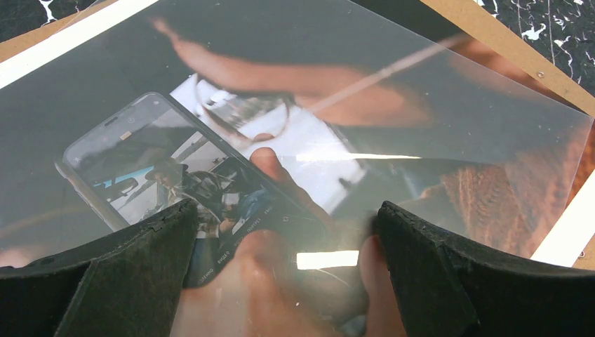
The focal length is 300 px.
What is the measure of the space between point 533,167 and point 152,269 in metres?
0.196

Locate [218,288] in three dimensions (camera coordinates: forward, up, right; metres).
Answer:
(0.141, -0.054, -0.034)

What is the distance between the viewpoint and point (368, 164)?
0.166 m

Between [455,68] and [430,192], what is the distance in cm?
8.8

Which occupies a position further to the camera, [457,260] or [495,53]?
[495,53]

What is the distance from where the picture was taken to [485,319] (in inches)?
2.68

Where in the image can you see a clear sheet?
[520, 140]

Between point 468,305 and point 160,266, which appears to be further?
point 160,266

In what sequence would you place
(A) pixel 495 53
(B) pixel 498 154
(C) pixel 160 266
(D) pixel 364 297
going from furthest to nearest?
(A) pixel 495 53 → (B) pixel 498 154 → (D) pixel 364 297 → (C) pixel 160 266

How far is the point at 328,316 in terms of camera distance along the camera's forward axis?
0.137m

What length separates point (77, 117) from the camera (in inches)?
6.76

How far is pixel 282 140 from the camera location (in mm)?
170

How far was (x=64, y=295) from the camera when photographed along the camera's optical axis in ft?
0.206

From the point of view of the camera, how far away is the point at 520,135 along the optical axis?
174mm

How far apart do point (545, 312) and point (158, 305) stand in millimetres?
109

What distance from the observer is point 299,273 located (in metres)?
0.144

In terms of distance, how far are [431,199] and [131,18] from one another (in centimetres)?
22.0

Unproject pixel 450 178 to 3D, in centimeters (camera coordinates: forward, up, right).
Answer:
(16.3, -0.4, 8.6)
